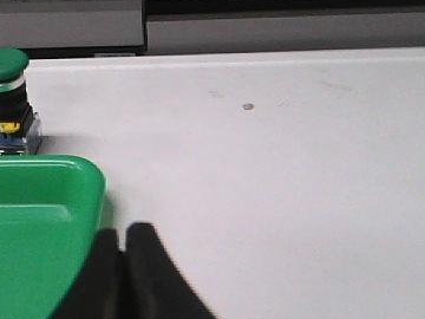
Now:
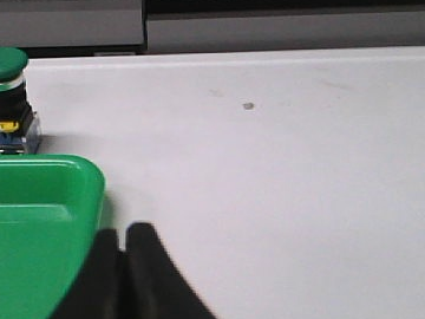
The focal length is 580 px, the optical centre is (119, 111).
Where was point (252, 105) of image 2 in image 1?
[251, 106]
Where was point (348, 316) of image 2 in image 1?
[347, 315]
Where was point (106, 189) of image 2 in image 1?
[107, 189]
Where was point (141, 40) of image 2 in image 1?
[141, 41]
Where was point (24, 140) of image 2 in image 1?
[24, 140]
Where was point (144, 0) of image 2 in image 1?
[144, 1]
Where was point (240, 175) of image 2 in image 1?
[239, 175]
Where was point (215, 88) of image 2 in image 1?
[215, 88]
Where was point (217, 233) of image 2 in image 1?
[217, 233]
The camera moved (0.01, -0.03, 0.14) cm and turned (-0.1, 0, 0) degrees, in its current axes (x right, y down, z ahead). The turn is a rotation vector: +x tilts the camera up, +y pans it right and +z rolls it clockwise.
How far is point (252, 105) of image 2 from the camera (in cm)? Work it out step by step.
Same point in image 1: (251, 106)
Lens distortion: small
Without the rotation = (251, 106) rotated by (0.1, 0, 0) degrees = (251, 105)
Shift in x = 251 - 252 = -1 px, too small to triangulate
Estimated depth: about 45.7 cm
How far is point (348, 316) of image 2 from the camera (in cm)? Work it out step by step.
Same point in image 1: (347, 315)
Lens distortion: small
Without the rotation = (347, 315) rotated by (0.1, 0, 0) degrees = (347, 314)
Shift in y = 314 - 316 = -2 px, too small to triangulate
Estimated depth: about 29.0 cm
